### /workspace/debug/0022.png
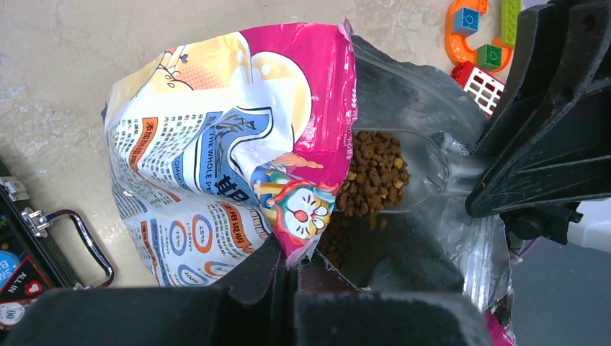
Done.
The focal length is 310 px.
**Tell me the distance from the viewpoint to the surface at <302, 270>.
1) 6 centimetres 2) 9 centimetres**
2)

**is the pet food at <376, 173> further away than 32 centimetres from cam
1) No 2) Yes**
1)

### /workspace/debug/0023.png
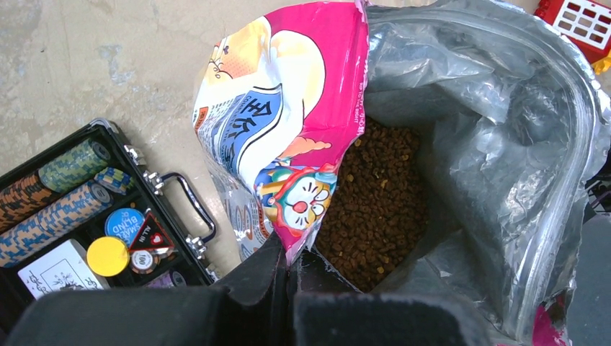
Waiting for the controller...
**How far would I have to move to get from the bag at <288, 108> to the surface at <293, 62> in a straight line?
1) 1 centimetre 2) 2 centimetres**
2)

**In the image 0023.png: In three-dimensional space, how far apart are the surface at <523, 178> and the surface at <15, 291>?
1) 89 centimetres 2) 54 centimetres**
2)

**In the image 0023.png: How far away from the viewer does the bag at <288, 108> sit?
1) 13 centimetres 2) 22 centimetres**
1)

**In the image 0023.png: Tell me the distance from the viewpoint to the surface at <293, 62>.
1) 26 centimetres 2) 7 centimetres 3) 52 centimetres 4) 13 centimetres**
4)

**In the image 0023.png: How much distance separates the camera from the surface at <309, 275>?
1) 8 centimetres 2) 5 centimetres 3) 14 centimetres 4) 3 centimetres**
1)

